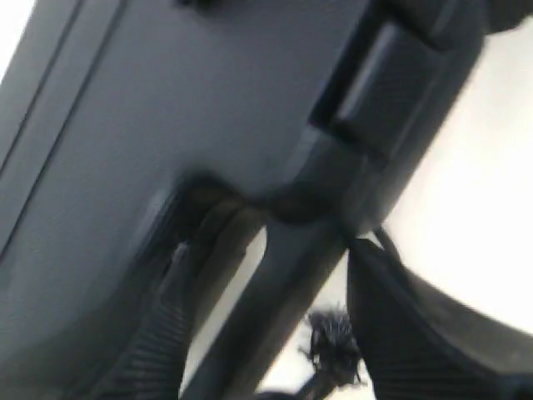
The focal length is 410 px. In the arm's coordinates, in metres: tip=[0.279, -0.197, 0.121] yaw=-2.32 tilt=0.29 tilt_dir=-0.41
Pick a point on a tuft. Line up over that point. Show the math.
Tuft: pixel (333, 342)
Going straight down, the gripper lands at: (289, 211)
Offset right in the picture: about 0.027 m
Offset up in the picture: about -0.081 m
Picture right, in the arm's axes = (cos(yaw), sin(yaw)) = (cos(-2.32), sin(-2.32)) = (-0.681, -0.732)
Picture up, in the arm's axes = (-sin(yaw), cos(yaw)) = (0.732, -0.681)
Move = offset right * picture right + offset up * picture up = 0.027 * (-0.681, -0.732) + (-0.081) * (0.732, -0.681) = (-0.078, 0.035) m
New position = tip + move = (0.279, -0.197) + (-0.078, 0.035) = (0.201, -0.162) m
Distance to move = sqrt((-0.078)^2 + 0.035^2) = 0.085 m
Lined up already (within 0.02 m)? 0.085 >= 0.02, so no
